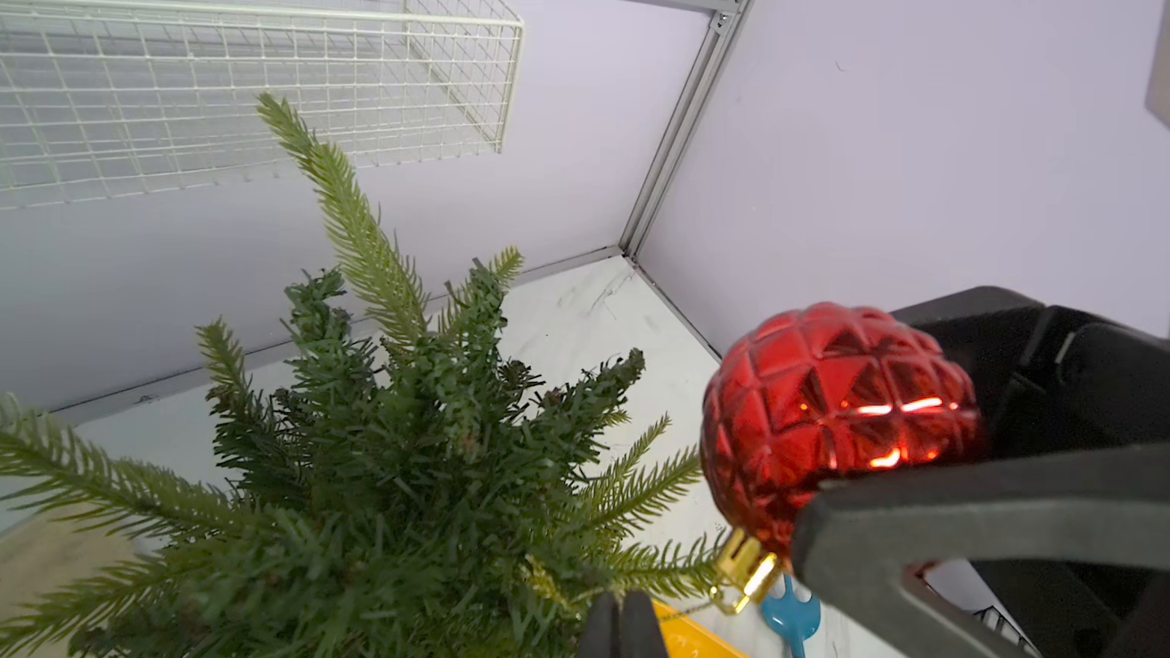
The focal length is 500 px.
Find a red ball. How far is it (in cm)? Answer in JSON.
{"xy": [835, 395], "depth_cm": 9.3}
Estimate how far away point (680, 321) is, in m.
0.817
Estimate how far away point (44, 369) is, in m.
0.418
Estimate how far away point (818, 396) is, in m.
0.094
